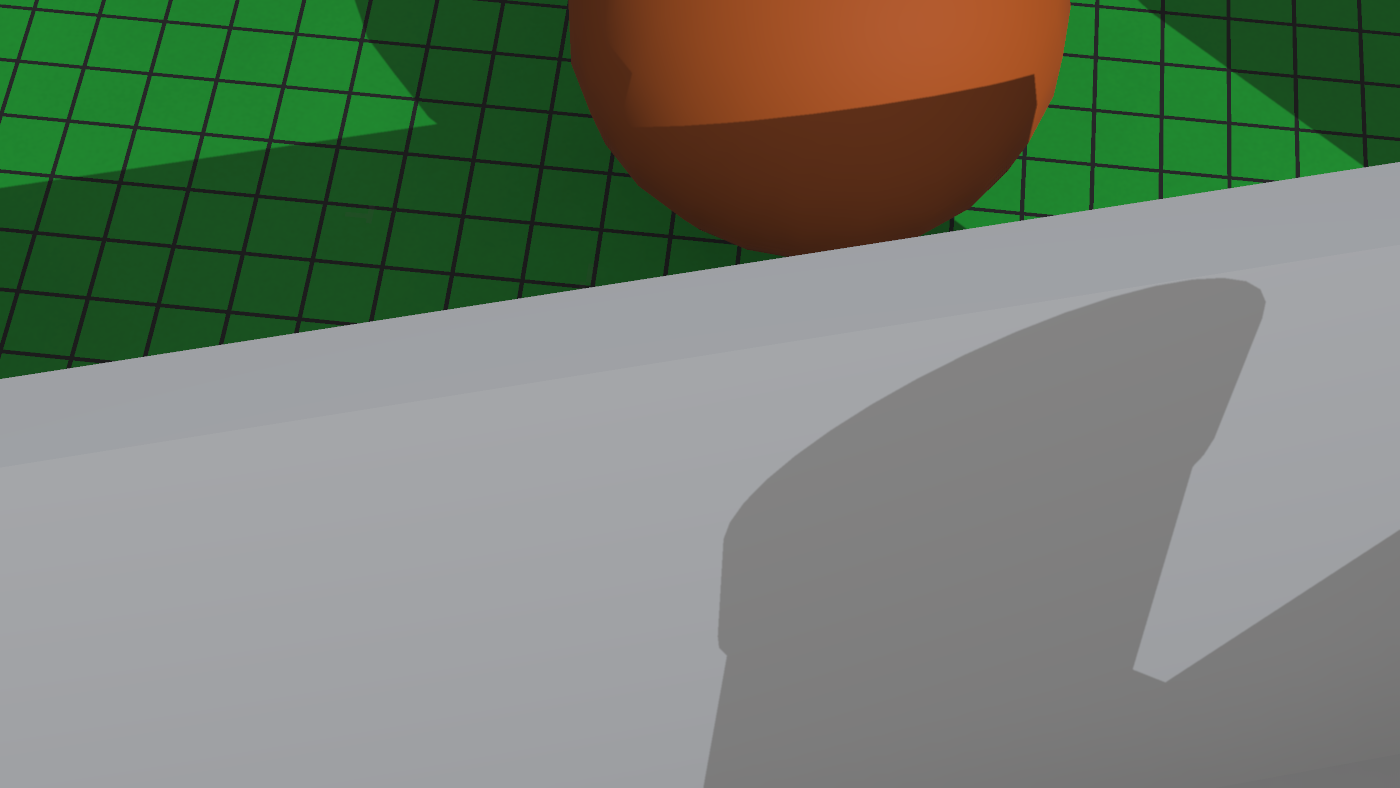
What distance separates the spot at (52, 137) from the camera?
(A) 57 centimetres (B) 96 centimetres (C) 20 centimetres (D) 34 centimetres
D
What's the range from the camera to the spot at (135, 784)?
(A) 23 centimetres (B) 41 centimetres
A
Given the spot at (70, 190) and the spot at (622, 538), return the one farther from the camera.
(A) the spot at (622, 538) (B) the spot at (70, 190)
B
